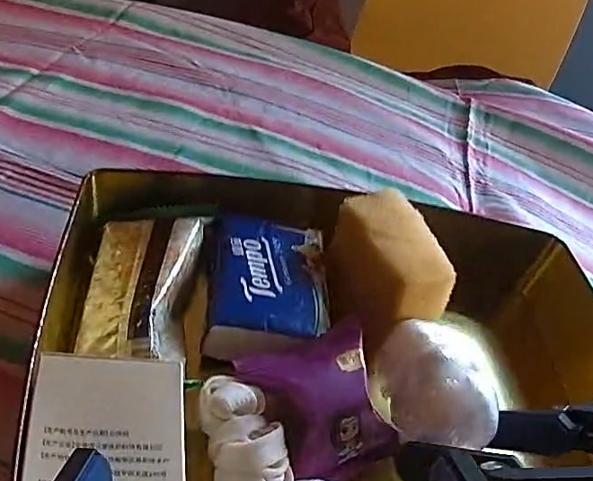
Between point (526, 399) and point (583, 225), which is further from where the shot was taken? Answer: point (583, 225)
Work out how far the long foil packet is from the camera's viewpoint. Report lengths in centimeters. Number only. Answer: 22.1
Give the depth of the gold tin at (140, 183) relative to the camera. Report lengths in centimeters. Number only. Answer: 25.6
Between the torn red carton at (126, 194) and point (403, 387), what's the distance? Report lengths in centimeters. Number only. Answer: No torn red carton in view.
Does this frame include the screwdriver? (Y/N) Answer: N.
Locate a white carton and estimate the distance from the camera (centimeters). Answer: (146, 406), 16.0 centimetres
How far is point (278, 36) from where the picture was taken? Report lengths in centimeters. Number only. Answer: 51.4
